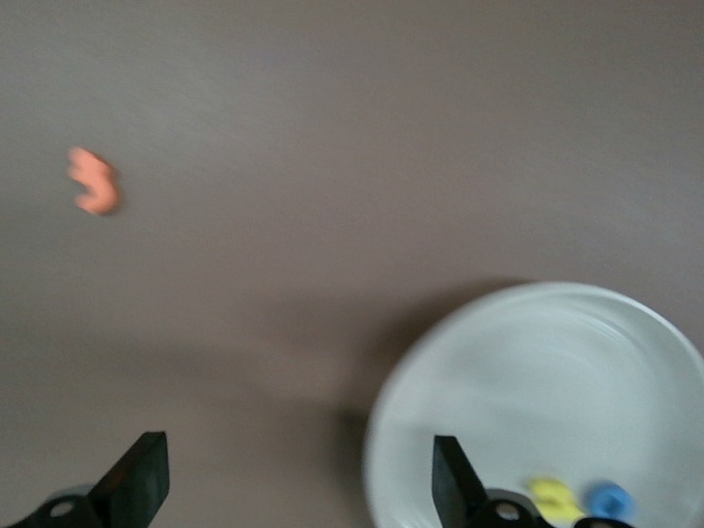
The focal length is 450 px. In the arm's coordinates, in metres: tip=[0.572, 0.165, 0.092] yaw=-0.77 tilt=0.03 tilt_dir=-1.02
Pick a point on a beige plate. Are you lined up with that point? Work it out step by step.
Beige plate: at (518, 386)
Where the gripper would land: (308, 365)
Error right in the picture ≈ 0.121 m
Error up in the picture ≈ -0.014 m
Picture right, in the arm's axes = (cos(yaw), sin(yaw)) = (cos(-0.77), sin(-0.77)) = (0.718, -0.696)
Picture up, in the arm's axes = (-sin(yaw), cos(yaw)) = (0.696, 0.718)
Move = error right × picture right + error up × picture up = 0.121 × (0.718, -0.696) + (-0.014) × (0.696, 0.718) = (0.077, -0.094) m
New position = tip + move = (0.572, 0.165) + (0.077, -0.094) = (0.649, 0.071) m
Distance to move = √(0.077² + (-0.094)²) = 0.122 m
Lined up (within 0.02 m)? 0.122 ≥ 0.02, so no
